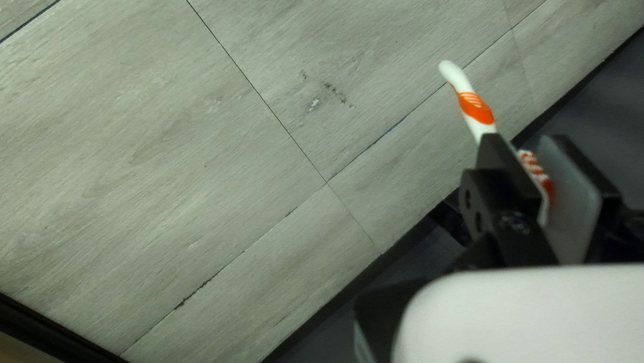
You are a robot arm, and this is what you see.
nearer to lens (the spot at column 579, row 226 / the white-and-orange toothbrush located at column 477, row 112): spot at column 579, row 226
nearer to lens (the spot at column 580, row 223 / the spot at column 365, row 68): spot at column 580, row 223
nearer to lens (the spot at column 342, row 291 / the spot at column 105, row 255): spot at column 105, row 255
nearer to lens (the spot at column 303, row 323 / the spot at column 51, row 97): spot at column 51, row 97
